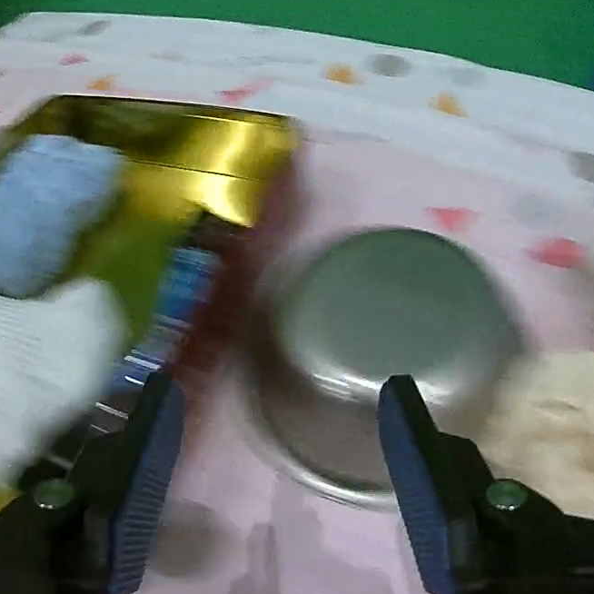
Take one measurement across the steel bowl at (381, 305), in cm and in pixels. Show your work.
Real size ≈ 11.2 cm
Edge pixels: (263, 448), (481, 266)
Size in pixels = √((481 - 263)² + (448 - 266)²) = 284 px
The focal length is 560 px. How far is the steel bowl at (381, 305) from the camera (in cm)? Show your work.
Depth = focal length × real size / size in pixels = 560 × 11.2 / 284 = 22.1 cm
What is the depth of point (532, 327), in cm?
23.8
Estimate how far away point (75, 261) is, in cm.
28.9
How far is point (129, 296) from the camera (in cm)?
27.0
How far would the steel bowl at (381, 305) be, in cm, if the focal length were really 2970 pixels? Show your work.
Depth = focal length × real size / size in pixels = 2970 × 11.2 / 284 = 117.1 cm
